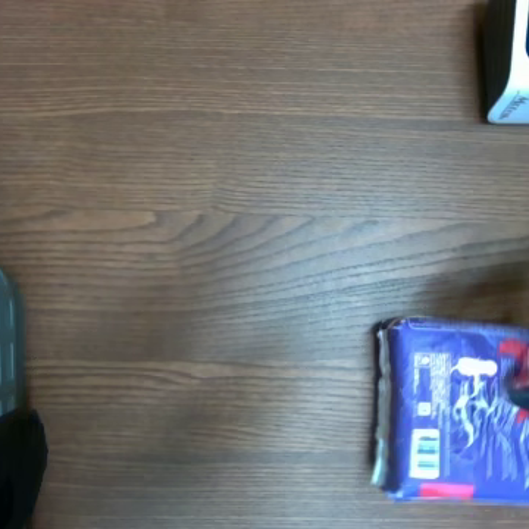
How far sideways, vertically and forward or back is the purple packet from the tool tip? Right by 12.1 centimetres; down by 18.7 centimetres; forward by 17.7 centimetres
